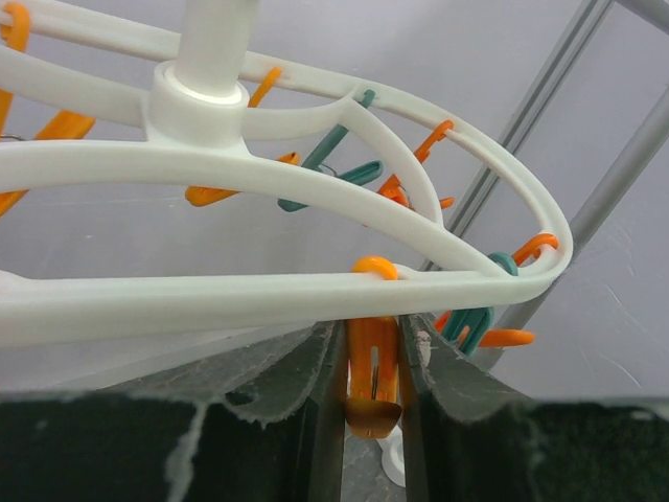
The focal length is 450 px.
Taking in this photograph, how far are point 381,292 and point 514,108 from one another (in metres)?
0.678

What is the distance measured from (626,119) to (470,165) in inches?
9.15

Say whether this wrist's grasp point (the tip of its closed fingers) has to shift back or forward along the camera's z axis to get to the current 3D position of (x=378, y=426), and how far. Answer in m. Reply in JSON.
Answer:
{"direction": "back", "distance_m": 0.029}

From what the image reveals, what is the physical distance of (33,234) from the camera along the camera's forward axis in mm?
413

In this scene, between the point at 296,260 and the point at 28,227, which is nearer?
the point at 28,227

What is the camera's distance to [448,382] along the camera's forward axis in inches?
3.11

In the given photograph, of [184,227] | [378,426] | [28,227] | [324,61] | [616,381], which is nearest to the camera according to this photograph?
[378,426]

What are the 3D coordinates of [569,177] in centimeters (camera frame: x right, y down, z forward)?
(35.9, -11.3, 65.9)

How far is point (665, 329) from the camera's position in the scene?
1.901 feet

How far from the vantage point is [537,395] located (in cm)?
73.6

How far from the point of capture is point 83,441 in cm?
3.4

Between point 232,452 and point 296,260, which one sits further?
point 296,260

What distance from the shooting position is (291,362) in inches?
3.69

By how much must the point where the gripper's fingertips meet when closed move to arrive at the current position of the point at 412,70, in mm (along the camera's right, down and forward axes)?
(78, -230, 373)

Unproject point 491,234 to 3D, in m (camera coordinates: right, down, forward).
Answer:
(0.278, -0.029, 0.776)

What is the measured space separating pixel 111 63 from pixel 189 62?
302 millimetres

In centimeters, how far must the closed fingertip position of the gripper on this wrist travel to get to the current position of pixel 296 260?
49.5

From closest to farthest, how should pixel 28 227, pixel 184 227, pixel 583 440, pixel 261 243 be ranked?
1. pixel 583 440
2. pixel 28 227
3. pixel 184 227
4. pixel 261 243

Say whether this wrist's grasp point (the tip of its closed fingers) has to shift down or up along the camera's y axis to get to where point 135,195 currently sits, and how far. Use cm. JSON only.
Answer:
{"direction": "up", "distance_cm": 7.1}

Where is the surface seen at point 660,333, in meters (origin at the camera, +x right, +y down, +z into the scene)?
(0.454, 0.115, 0.584)

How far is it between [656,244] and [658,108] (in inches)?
14.85

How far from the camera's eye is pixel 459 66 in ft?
1.832

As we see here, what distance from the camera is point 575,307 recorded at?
67.2 centimetres

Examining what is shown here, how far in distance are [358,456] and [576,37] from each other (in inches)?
25.40

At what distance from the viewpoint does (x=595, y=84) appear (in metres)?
0.614

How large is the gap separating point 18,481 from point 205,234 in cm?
50.2
